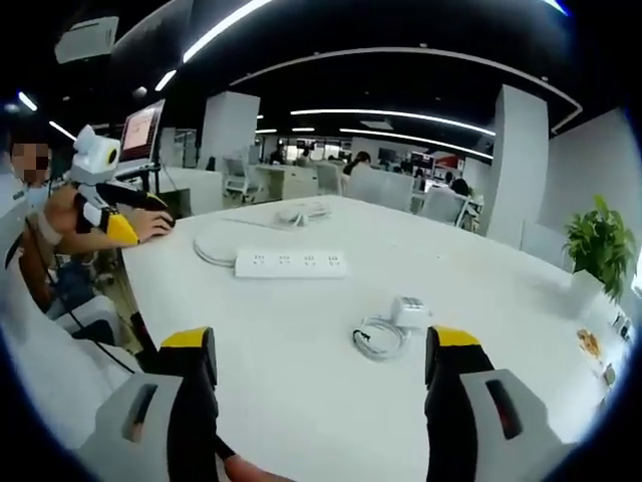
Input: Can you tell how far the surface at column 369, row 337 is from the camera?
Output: Roughly 0.238 m.
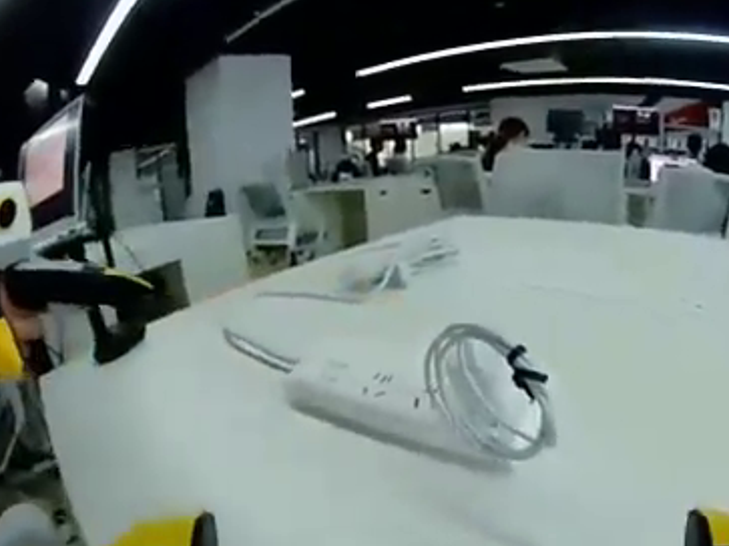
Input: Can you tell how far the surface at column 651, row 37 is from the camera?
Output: Roughly 3.302 m.
